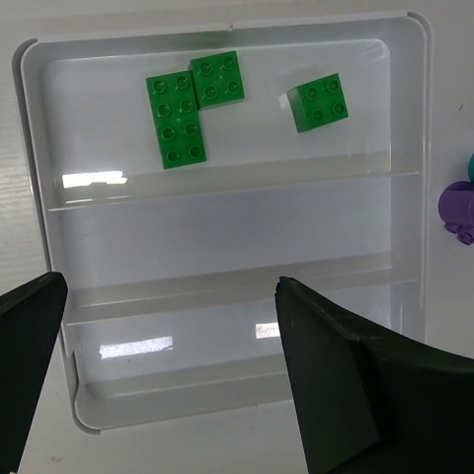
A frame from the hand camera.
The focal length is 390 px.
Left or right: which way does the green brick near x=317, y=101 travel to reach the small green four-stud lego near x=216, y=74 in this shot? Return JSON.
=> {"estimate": "left"}
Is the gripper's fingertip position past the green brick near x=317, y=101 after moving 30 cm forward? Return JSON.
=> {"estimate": true}
